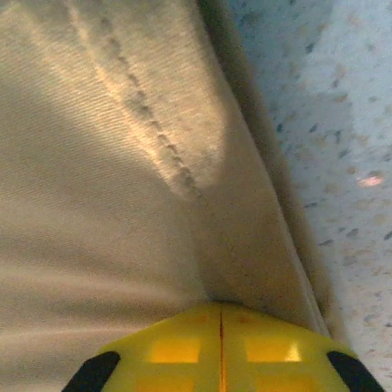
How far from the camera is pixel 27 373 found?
0.125 m

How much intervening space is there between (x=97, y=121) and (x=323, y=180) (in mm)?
52

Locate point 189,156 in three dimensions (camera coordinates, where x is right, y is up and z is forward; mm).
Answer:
(-1, 9, 72)

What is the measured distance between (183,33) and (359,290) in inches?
3.12

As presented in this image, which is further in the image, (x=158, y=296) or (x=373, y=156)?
(x=158, y=296)

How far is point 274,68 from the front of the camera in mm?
61

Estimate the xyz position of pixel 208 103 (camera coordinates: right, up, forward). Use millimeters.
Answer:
(3, 19, 65)

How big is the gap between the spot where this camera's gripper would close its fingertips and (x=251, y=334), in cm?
2.4

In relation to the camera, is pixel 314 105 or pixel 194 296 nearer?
pixel 314 105

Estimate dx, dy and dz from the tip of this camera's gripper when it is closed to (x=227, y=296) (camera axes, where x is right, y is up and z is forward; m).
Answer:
(0.002, 0.007, -0.002)

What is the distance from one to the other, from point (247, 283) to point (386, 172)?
0.045m

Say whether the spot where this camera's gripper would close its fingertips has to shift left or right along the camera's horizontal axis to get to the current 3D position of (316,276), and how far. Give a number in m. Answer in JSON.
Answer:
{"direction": "right", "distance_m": 0.025}

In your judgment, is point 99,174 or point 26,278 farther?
point 26,278

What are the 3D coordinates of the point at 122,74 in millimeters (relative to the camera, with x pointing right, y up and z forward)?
(-15, 25, 65)

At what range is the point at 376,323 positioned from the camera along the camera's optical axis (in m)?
0.092

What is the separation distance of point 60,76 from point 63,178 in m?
0.024

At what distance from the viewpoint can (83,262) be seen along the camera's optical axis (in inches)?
3.54

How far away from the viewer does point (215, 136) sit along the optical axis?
6.9cm

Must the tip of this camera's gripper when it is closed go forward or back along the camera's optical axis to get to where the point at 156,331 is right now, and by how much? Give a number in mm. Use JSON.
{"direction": "back", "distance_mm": 20}

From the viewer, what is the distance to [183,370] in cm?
5.8

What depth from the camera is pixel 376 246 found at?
0.078 metres

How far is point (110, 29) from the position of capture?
0.203 feet

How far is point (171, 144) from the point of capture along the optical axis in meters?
0.071

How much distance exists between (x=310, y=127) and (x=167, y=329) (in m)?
0.055

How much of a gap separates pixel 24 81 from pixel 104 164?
2.3 cm
